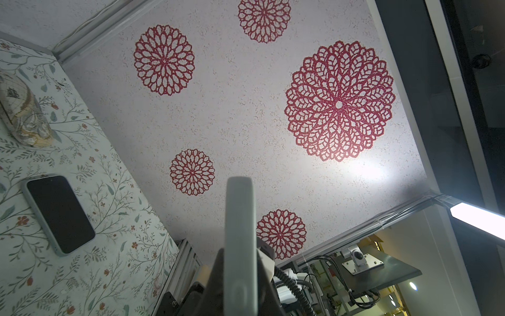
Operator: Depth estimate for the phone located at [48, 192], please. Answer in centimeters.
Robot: About 35 centimeters from the camera.
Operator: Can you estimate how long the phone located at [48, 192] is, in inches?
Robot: around 6 inches
